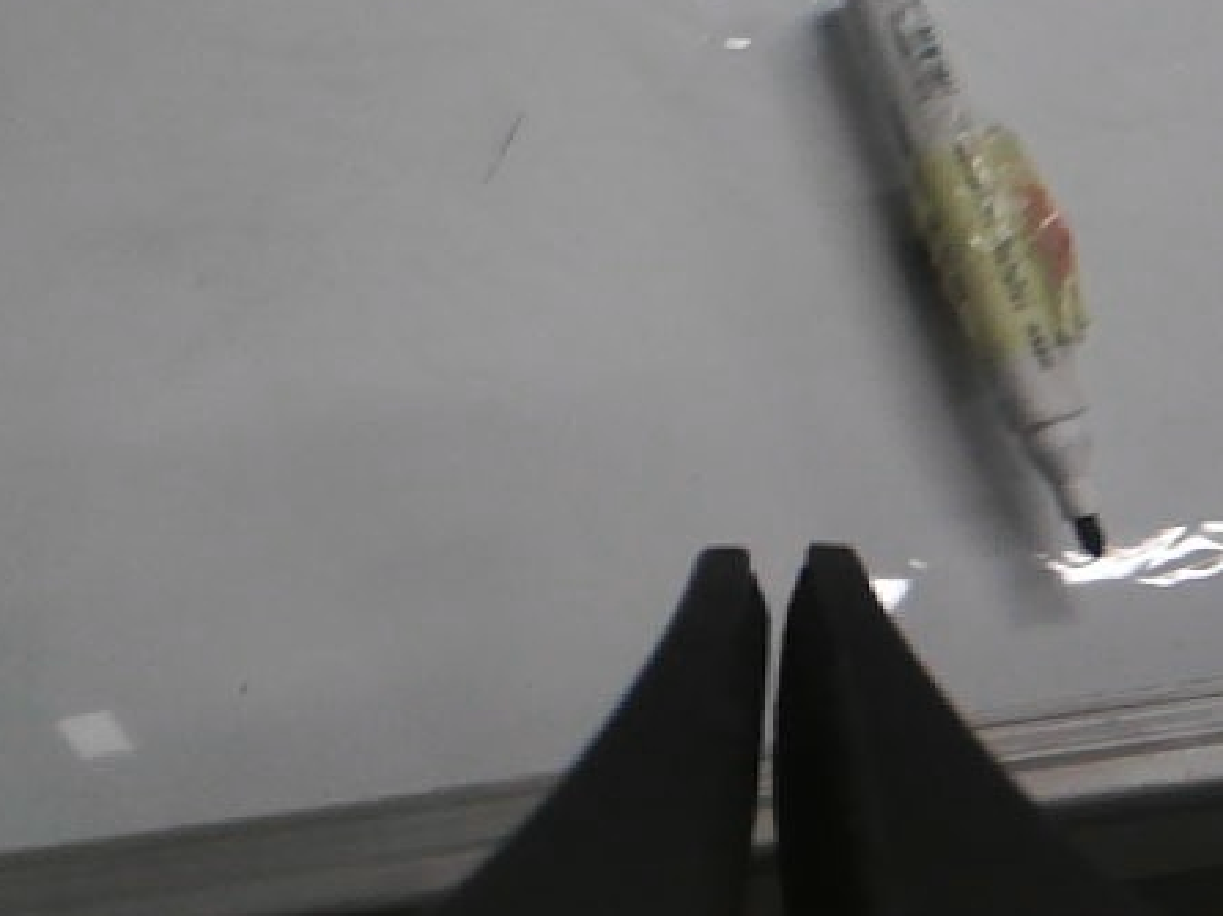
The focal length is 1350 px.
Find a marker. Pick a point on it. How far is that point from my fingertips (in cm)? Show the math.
Where the fingertips would meet: at (770, 645), depth: about 11.6 cm
Marker: at (988, 220), depth: about 25.6 cm
Ahead = object depth - fingertip depth = 25.6 - 11.6 = 14.0 cm
Right of the fingertips: about 4.1 cm
Down from the fingertips: about -4.1 cm
Total distance = sqrt(ahead^2 + right^2 + down^2) = sqrt(14.0^2 + 4.1^2 + (-4.1)^2) = 15.2 cm
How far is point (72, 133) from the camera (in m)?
0.28
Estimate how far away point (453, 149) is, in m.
0.28
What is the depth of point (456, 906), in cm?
6.5
